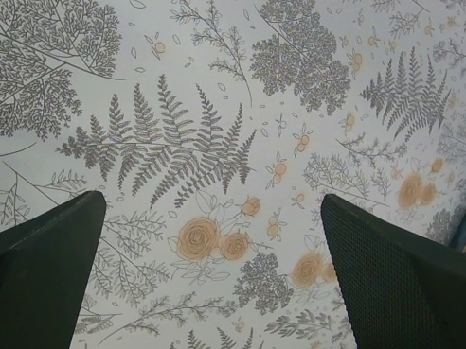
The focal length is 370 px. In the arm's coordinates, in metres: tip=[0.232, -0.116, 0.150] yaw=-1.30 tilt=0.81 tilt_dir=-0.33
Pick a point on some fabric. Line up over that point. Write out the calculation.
Fabric: at (215, 77)
Going straight down, the gripper lands at: (113, 142)
Offset right in the image ≈ 0.080 m
Offset up in the image ≈ 0.045 m
Image right, in the arm's axes = (cos(yaw), sin(yaw)) = (cos(-1.30), sin(-1.30)) = (0.267, -0.964)
Image up, in the arm's axes = (-sin(yaw), cos(yaw)) = (0.964, 0.267)
Move = offset right × image right + offset up × image up = 0.080 × (0.267, -0.964) + 0.045 × (0.964, 0.267) = (0.065, -0.065) m
New position = tip + move = (0.232, -0.116) + (0.065, -0.065) = (0.297, -0.181) m
Length of the move = √(0.065² + (-0.065)²) = 0.092 m
Lined up before the move (within 0.02 m)? 0.092 ≥ 0.02, so no
